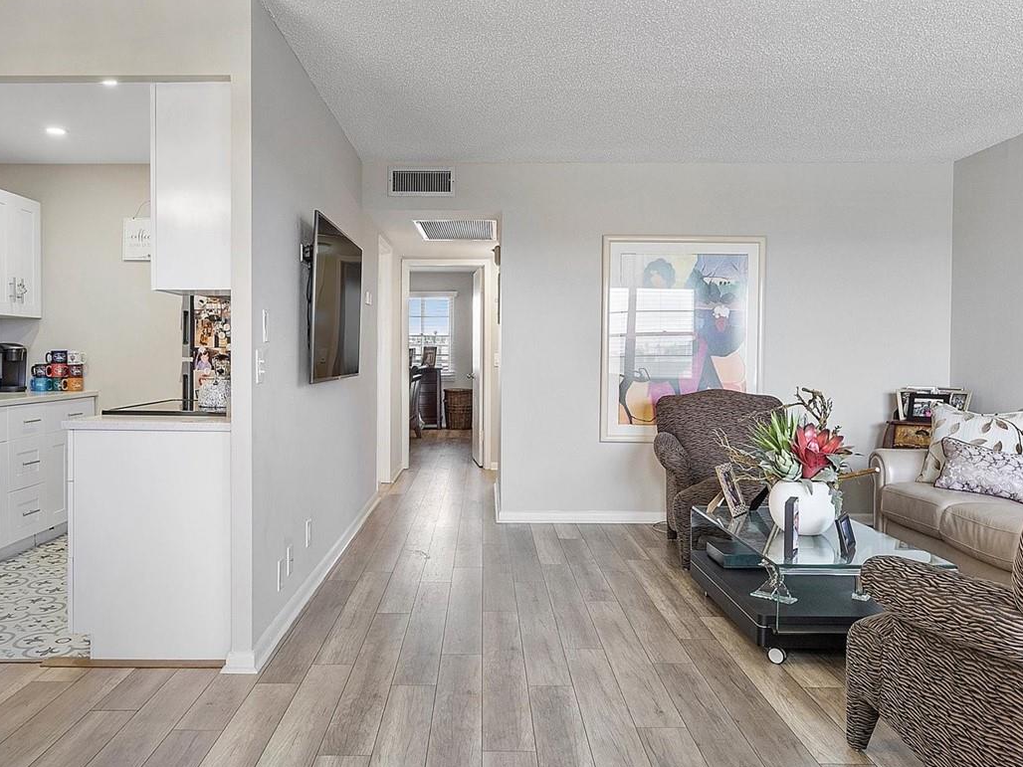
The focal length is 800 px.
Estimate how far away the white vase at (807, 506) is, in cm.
339.1
